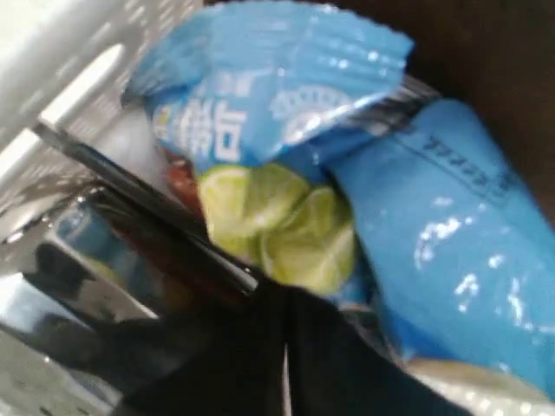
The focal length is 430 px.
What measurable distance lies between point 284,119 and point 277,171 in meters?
0.011

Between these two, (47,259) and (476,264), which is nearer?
(476,264)

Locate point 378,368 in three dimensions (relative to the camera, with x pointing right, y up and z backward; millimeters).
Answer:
(16, -28, -69)

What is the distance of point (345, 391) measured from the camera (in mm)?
61

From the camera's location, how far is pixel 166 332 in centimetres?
11.2

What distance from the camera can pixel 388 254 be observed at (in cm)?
7.1

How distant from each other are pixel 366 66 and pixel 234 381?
0.053 metres

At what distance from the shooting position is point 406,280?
71 mm

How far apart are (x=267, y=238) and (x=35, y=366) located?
0.072m

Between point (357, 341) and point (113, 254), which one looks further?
point (113, 254)

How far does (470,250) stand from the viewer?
0.227 feet

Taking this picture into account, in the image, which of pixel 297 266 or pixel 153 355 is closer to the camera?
pixel 297 266

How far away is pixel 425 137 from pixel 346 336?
0.128ft

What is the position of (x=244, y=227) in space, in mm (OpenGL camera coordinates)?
(-6, -7, -77)

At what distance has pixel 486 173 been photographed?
0.235ft

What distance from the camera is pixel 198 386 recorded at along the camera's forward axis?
0.198ft

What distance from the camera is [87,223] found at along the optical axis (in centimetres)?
10.7

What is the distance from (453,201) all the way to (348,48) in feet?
0.099

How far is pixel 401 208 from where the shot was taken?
71 millimetres

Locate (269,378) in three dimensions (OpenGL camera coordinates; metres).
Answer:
(-0.001, -0.028, -0.064)
